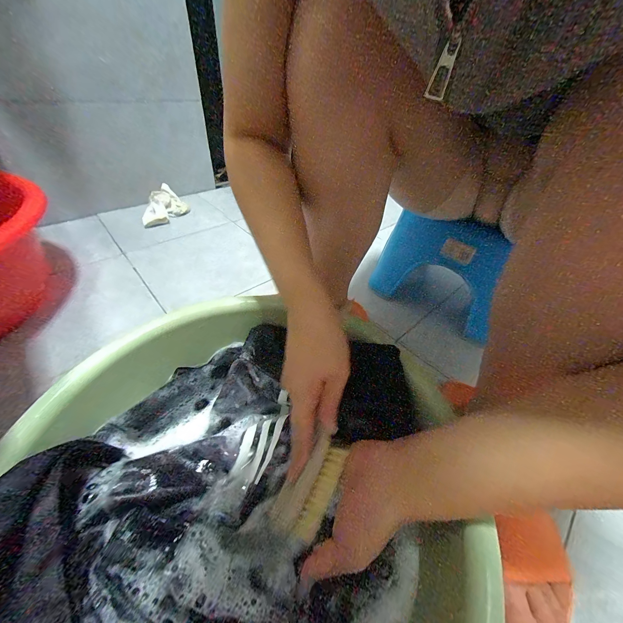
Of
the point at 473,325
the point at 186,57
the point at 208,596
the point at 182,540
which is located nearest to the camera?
the point at 208,596

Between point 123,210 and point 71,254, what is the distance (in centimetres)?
21.2

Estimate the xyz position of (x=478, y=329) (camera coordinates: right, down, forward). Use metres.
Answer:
(0.259, 0.028, 0.413)

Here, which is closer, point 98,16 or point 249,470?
point 249,470

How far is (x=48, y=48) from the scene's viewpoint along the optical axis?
22.06 inches

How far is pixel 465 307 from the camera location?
440mm

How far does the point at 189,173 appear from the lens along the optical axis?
0.878 m

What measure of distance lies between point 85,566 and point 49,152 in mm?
845

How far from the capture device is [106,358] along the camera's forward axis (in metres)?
0.281

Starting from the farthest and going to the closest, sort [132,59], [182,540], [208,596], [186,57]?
[186,57] > [132,59] > [182,540] > [208,596]

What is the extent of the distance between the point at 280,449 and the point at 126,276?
0.531 metres

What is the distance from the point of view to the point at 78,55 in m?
0.607

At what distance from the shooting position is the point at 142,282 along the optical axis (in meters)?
0.570

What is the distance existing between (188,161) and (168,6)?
347 millimetres

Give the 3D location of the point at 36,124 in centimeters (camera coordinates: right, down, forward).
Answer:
(-59.8, -40.6, 57.9)

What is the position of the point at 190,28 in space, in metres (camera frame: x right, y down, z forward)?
(-0.334, -0.778, 0.731)

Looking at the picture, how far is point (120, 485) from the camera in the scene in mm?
247

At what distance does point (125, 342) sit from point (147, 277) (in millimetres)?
339

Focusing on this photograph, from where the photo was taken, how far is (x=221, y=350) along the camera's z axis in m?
0.367

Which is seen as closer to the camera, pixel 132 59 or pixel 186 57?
pixel 132 59

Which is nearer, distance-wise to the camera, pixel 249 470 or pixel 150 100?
pixel 249 470

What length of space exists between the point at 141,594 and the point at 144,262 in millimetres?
587

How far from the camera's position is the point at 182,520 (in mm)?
248
